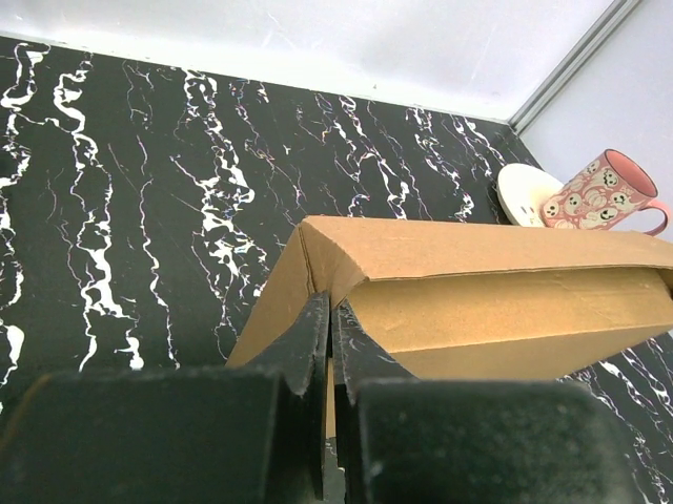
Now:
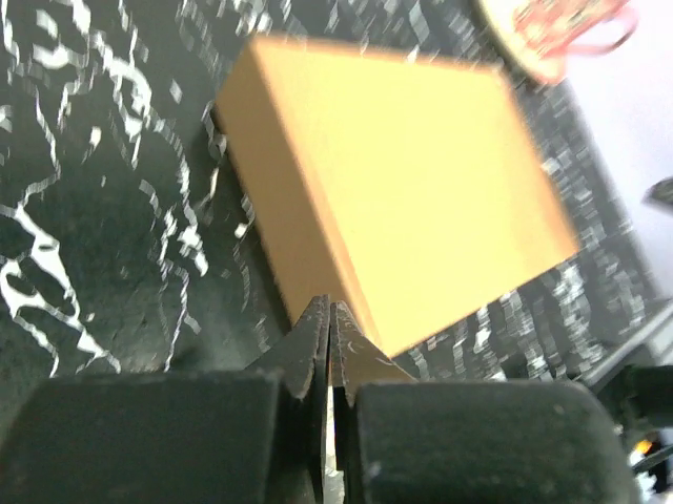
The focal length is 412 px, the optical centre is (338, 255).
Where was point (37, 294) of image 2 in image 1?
out of view
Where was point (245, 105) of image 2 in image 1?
hidden
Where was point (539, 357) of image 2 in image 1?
out of view
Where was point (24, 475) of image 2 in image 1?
on the gripper
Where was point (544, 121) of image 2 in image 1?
hidden
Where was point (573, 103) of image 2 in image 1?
hidden
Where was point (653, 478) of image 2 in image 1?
out of view
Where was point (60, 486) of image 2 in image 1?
on the gripper
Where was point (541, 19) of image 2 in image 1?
[569, 215]
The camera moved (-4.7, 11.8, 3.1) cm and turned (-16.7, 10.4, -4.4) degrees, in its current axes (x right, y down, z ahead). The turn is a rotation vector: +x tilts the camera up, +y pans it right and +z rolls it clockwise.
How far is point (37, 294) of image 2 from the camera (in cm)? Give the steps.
Match in image 1: out of view, so can't triangulate
Depth ≈ 17.8 cm
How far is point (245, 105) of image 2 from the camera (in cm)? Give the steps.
Match in image 1: hidden, so can't triangulate
Depth ≈ 23.1 cm
